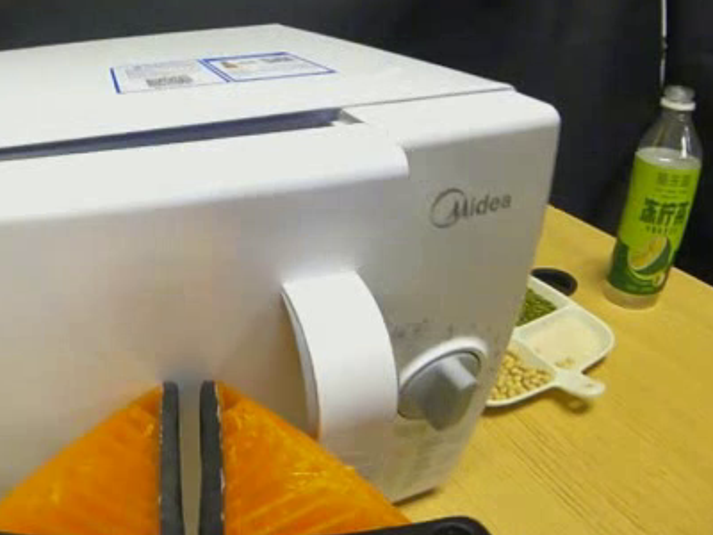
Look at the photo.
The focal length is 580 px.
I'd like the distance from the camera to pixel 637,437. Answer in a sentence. The distance between the lens and pixel 637,437 is 33.4 centimeters.
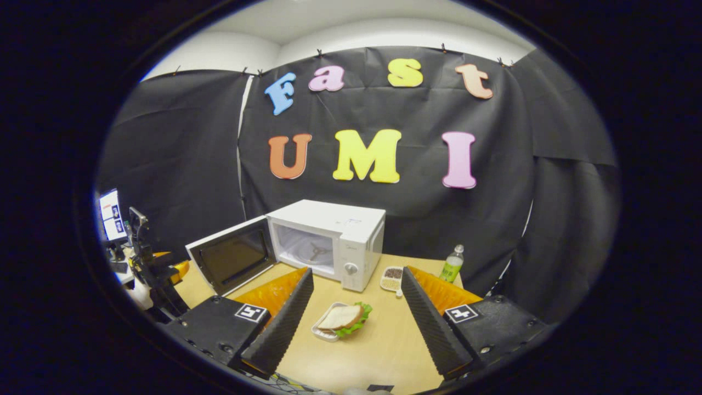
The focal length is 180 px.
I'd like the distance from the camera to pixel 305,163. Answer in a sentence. The distance between the lens and pixel 305,163 is 99.7 centimeters.
